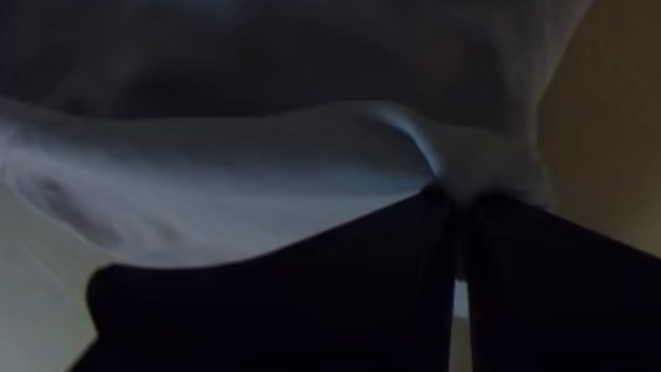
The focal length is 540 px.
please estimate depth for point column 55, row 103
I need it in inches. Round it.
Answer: 8 in
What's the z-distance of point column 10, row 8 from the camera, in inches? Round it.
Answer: 7 in
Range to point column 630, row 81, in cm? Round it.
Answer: 16 cm
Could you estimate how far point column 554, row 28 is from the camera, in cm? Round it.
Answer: 14 cm
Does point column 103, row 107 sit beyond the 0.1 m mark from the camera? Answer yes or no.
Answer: yes
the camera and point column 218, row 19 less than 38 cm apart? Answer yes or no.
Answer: yes
